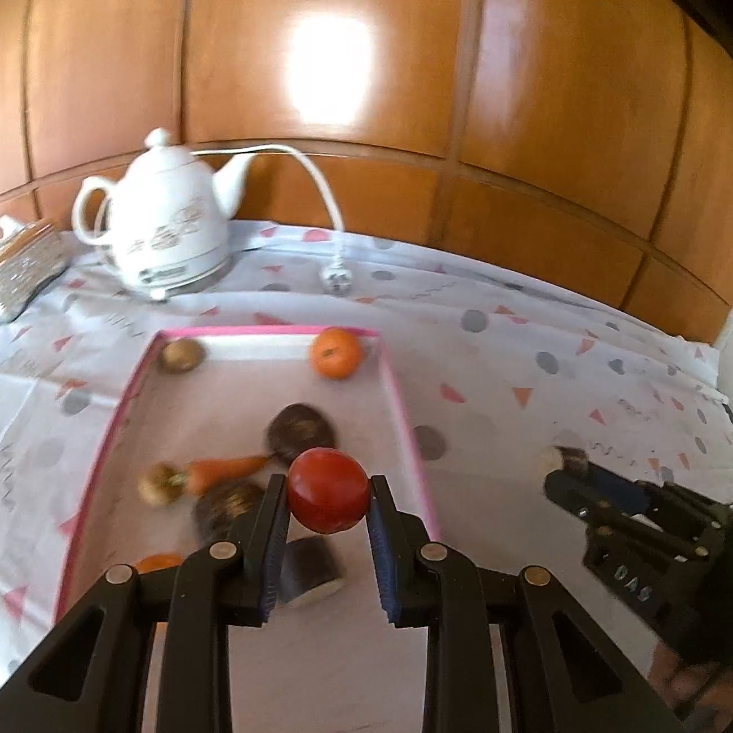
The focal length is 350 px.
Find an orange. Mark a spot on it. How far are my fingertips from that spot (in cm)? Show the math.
Where the fingertips would meet: at (325, 483), depth ≈ 13.1 cm
Orange: at (336, 353), depth ≈ 25.1 cm
Forward = object depth - fingertip depth = 25.1 - 13.1 = 12.0 cm
Right of the fingertips ≈ 0.8 cm
Down from the fingertips ≈ -6.4 cm
Straight-line distance = sqrt(forward^2 + right^2 + down^2) = sqrt(12.0^2 + 0.8^2 + (-6.4)^2) = 13.6 cm
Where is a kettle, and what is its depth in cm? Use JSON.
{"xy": [166, 226], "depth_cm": 30.5}
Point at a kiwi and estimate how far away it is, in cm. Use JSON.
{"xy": [182, 356], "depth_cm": 25.8}
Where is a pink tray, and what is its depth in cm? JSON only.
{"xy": [396, 407], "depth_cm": 22.7}
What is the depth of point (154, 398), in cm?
24.6
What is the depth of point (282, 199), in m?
0.44
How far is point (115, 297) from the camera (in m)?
0.36
